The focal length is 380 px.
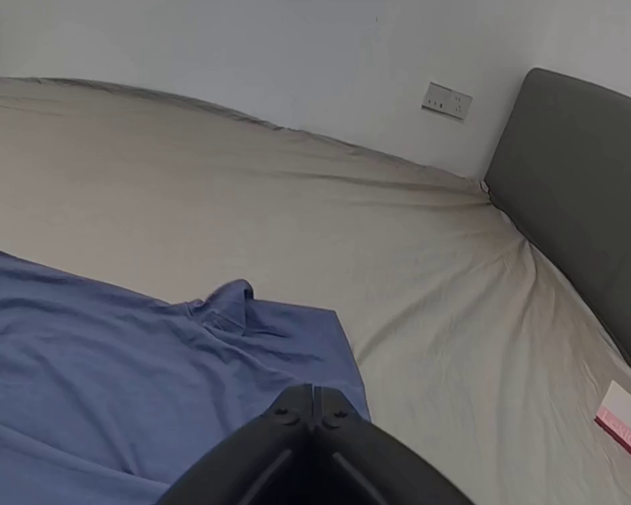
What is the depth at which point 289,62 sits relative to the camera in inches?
45.65

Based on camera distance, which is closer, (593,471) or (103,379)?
(103,379)

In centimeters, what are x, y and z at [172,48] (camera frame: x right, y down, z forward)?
(-48.1, -67.7, 110.1)

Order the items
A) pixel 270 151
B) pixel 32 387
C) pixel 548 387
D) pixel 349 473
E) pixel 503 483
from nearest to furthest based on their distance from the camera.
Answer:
pixel 349 473 → pixel 32 387 → pixel 503 483 → pixel 548 387 → pixel 270 151

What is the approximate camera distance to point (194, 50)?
1.112m

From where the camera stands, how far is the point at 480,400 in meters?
0.474

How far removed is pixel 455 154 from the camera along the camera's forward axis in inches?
53.98

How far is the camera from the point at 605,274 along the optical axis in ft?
2.434

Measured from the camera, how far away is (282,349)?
447mm

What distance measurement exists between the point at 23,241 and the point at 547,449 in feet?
2.644

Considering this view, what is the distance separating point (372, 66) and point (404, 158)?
362 millimetres

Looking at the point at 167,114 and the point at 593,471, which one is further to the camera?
the point at 167,114

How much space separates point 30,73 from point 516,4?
5.960ft

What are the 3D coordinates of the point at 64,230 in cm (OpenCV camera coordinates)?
(-39.2, -3.0, 51.5)

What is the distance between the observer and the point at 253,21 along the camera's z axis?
3.530 feet

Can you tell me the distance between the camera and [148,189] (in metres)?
0.681

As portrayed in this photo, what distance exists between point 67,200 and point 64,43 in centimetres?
92.3

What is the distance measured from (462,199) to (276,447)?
120.0cm

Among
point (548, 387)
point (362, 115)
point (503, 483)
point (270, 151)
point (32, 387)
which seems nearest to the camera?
point (32, 387)

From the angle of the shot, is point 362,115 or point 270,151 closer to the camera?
point 270,151

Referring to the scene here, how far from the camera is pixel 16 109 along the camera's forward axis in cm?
83.5

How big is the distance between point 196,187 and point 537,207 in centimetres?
96.6

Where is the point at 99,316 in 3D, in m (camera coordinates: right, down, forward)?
(-0.260, 0.080, 0.411)
